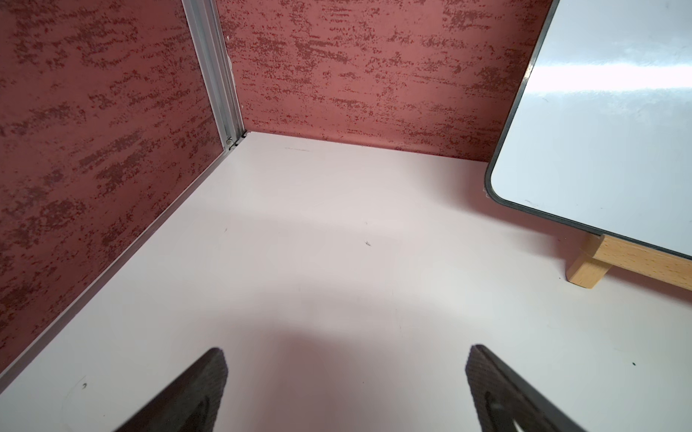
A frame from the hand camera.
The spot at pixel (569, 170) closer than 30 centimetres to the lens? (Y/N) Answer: Y
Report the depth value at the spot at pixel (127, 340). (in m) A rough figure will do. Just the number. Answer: 0.19
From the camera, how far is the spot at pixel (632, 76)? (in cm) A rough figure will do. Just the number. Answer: 19
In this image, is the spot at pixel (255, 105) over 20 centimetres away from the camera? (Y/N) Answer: Y
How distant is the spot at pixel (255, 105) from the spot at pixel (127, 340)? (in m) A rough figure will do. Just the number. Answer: 0.38
